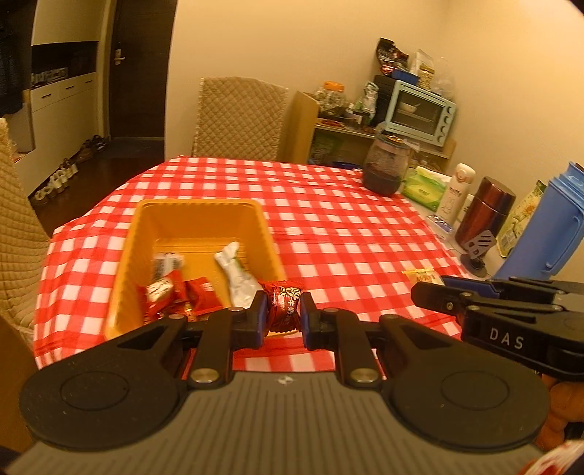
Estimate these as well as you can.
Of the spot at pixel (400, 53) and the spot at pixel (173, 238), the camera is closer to the spot at pixel (173, 238).
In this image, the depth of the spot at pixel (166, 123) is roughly 1.41 meters.
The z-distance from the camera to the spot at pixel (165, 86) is 2.54 meters.
